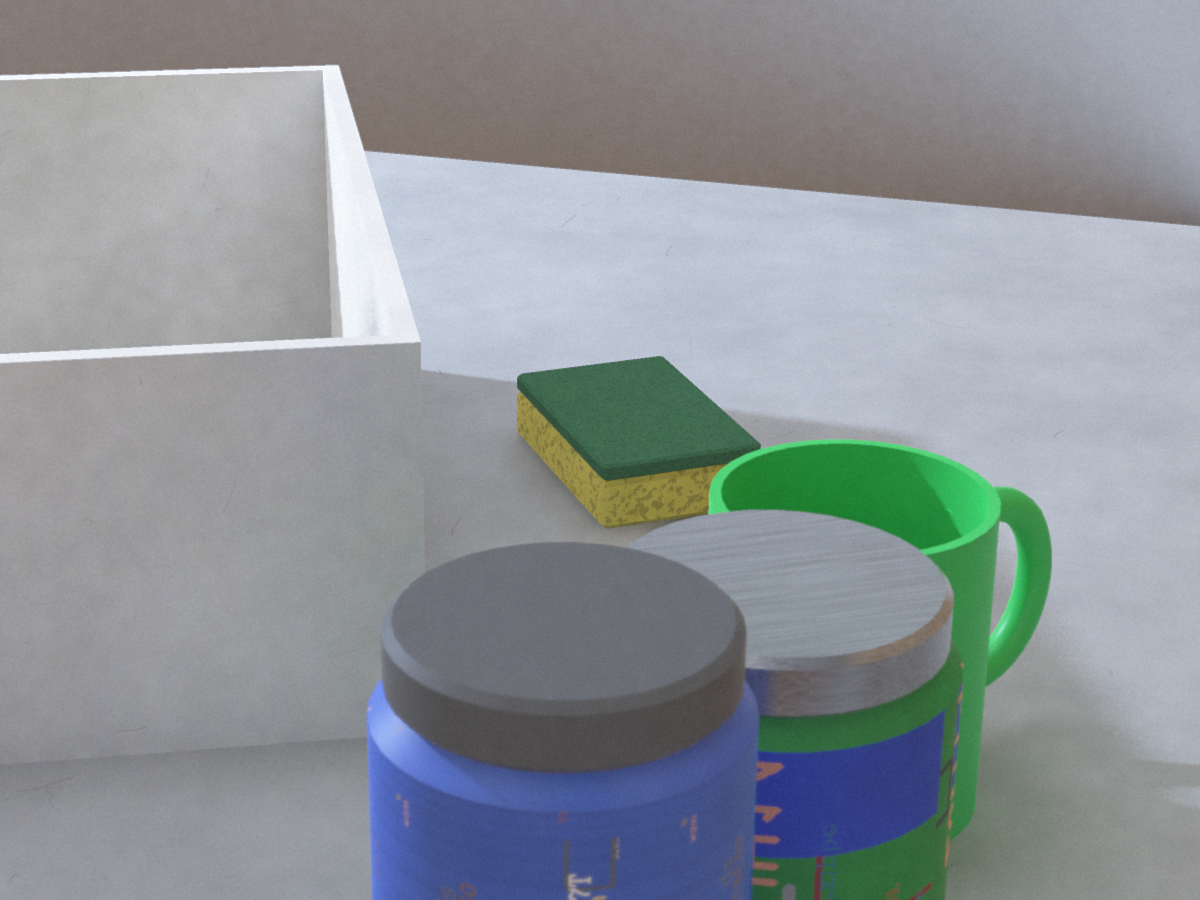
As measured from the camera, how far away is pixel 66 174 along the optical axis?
914mm

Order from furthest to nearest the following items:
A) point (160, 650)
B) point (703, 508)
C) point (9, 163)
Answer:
point (9, 163) > point (703, 508) > point (160, 650)

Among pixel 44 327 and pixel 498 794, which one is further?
pixel 44 327

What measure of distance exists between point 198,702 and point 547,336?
34.8 centimetres

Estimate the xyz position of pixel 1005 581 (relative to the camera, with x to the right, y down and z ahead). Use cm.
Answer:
(13.3, 4.3, 79.3)

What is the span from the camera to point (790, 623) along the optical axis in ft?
1.741

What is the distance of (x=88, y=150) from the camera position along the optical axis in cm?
91.2

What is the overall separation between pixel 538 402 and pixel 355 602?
0.679ft

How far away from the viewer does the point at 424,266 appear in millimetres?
1076

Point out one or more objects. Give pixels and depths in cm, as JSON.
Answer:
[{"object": "sponge", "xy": [629, 437], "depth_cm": 83.7}]

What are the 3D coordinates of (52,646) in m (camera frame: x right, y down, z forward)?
(-0.151, 0.054, 0.667)

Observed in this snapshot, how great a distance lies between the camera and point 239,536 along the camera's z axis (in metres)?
0.664

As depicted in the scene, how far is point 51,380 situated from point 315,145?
1.008 feet

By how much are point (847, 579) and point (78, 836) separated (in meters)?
0.229

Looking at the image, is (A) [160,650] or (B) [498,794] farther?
(A) [160,650]

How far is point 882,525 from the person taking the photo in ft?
2.218

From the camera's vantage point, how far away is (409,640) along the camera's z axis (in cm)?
45.0

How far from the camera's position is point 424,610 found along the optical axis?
46.1 centimetres
